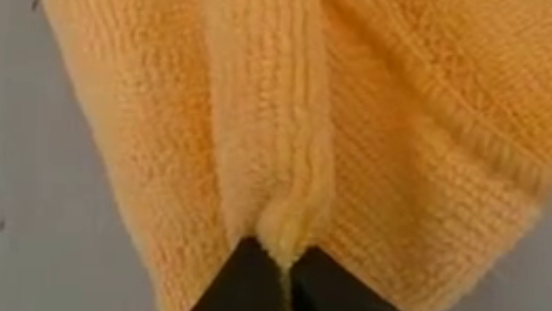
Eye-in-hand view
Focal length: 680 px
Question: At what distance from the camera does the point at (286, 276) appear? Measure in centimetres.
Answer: Approximately 9.5 centimetres.

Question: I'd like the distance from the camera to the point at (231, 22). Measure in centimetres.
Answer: About 11.5 centimetres.

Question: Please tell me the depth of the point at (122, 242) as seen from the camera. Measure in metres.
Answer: That's 0.129 metres.

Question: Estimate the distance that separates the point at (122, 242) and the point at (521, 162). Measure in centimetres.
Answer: Somewhere around 7.3 centimetres.

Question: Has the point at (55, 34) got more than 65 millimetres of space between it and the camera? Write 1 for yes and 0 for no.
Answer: 1

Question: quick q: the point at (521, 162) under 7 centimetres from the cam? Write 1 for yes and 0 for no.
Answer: 0

